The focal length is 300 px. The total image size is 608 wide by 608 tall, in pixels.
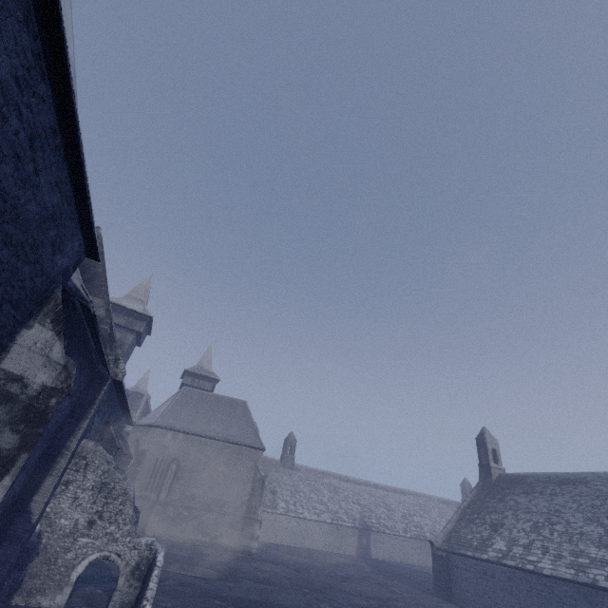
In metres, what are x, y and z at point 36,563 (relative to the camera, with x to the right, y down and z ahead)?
(-8.57, 8.33, 9.74)

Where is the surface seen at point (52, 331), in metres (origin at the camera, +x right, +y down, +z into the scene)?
(-4.60, 0.50, 5.57)

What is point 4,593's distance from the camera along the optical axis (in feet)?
29.6

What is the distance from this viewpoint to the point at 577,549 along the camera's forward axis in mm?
17375

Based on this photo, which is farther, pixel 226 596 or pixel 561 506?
pixel 561 506

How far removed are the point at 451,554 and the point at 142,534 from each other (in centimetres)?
2296

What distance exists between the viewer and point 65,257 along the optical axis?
569 cm

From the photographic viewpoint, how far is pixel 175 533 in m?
23.4

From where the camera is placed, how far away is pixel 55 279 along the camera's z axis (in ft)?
18.5

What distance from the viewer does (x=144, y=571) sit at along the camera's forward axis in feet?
34.3

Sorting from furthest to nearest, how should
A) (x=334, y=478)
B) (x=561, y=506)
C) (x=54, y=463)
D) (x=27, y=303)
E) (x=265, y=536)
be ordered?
1. (x=334, y=478)
2. (x=265, y=536)
3. (x=561, y=506)
4. (x=54, y=463)
5. (x=27, y=303)

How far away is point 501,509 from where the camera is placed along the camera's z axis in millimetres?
23406

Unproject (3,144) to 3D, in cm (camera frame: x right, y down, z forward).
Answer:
(-337, -178, 340)

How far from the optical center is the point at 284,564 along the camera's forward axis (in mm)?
23266

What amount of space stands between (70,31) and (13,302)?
5216 millimetres

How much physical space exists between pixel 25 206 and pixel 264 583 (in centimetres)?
2113

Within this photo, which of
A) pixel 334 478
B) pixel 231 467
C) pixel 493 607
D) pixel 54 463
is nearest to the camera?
pixel 54 463

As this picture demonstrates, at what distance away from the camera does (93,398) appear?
39.0ft

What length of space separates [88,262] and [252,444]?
2092 centimetres

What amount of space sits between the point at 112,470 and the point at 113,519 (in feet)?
5.18

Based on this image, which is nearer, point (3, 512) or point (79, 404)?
point (3, 512)

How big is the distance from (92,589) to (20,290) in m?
13.4

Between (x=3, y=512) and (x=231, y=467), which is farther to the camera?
(x=231, y=467)
